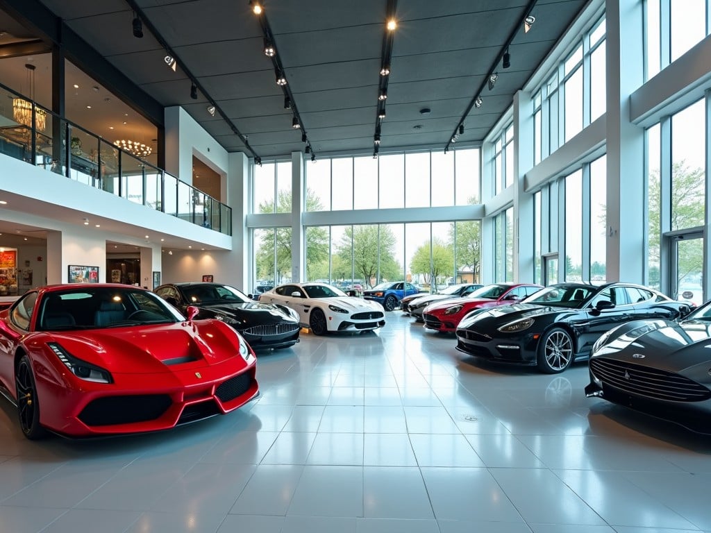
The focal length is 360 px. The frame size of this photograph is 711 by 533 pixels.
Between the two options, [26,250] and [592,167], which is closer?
[592,167]

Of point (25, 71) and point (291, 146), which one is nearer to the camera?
point (25, 71)

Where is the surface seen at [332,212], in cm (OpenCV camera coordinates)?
(-115, -274, 1855)

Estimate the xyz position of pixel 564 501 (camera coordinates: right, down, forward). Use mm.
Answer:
(1167, 1314, 2035)

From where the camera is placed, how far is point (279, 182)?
19.5 metres

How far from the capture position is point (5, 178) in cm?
597

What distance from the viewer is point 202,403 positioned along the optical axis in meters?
2.71

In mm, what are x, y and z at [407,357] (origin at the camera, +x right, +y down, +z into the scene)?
(847, 1484, 5961)

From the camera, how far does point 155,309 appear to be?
379 centimetres

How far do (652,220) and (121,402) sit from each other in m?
10.1

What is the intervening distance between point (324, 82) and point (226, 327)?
409 inches

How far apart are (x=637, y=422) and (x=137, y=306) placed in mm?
4807

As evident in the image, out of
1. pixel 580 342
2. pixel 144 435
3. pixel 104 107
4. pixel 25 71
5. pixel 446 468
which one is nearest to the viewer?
pixel 446 468

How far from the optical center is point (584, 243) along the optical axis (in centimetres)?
1043

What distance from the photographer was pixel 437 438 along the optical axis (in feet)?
9.43

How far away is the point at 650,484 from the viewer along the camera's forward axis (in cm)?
220

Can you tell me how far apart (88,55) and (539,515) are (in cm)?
1314

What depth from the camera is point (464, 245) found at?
1841 cm

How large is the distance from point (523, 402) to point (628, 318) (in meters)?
2.80

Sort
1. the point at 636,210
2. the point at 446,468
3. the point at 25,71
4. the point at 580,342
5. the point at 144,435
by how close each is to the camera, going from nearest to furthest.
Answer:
the point at 446,468
the point at 144,435
the point at 580,342
the point at 636,210
the point at 25,71

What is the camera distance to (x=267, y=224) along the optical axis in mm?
18547

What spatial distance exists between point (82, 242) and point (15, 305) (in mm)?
7629

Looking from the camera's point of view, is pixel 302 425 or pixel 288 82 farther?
pixel 288 82
